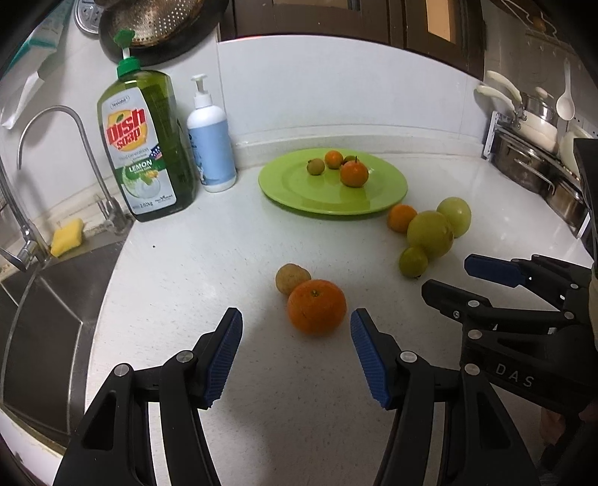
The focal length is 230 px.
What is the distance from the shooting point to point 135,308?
18.7cm

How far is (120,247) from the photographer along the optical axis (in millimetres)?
282

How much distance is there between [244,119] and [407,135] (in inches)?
13.90

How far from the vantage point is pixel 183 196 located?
30.0 centimetres

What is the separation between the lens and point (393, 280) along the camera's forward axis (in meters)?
0.20

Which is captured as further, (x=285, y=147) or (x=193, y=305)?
(x=285, y=147)

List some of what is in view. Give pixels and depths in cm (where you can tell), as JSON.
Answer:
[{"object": "white pump bottle", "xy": [210, 142], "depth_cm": 28.0}, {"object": "yellow sponge", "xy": [67, 235]}, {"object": "sink", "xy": [40, 318]}, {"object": "large orange", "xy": [317, 306], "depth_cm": 14.9}, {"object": "green dish soap bottle", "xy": [148, 146], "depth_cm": 22.6}, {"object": "green plate", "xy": [292, 194], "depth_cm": 29.4}]

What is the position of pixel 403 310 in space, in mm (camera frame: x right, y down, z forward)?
(91, 49, 177)

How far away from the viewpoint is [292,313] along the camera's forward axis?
0.16 m

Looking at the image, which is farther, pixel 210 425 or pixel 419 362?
pixel 210 425

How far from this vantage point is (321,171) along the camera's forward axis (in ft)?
1.12

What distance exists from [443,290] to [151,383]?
0.16m

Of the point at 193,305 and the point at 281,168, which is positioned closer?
the point at 193,305

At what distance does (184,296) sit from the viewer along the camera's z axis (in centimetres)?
19.9

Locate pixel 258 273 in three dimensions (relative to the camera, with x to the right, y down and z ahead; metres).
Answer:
(-0.036, 0.019, 0.217)

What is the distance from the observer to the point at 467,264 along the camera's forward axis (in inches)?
6.08

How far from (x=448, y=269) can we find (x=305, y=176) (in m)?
0.25

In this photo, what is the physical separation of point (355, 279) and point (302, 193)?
155 millimetres
